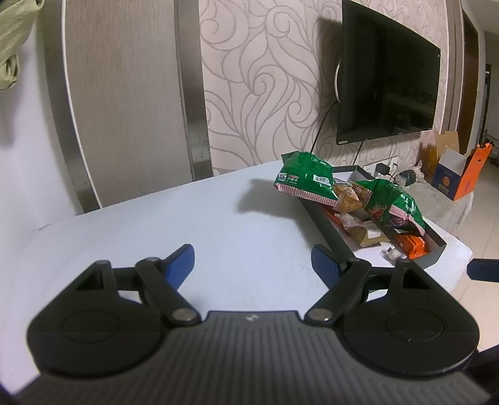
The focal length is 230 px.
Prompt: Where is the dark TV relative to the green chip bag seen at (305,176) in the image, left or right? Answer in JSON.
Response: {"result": "right"}

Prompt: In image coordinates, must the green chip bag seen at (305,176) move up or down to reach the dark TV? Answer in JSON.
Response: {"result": "up"}

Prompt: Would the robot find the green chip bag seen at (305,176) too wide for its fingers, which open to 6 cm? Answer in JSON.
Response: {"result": true}

